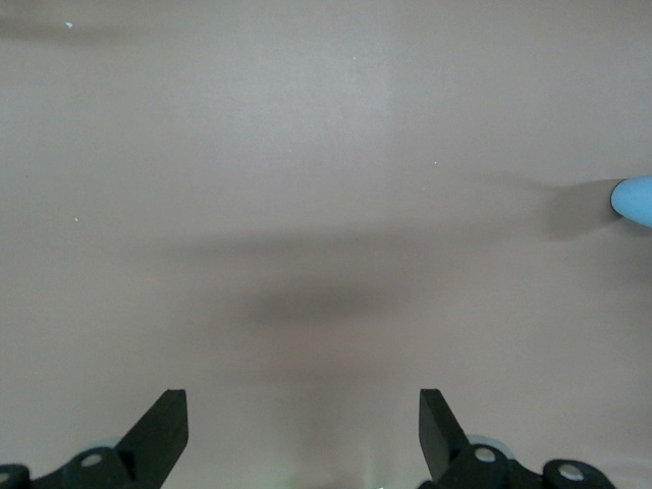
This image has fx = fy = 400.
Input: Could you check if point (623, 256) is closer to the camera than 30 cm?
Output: no
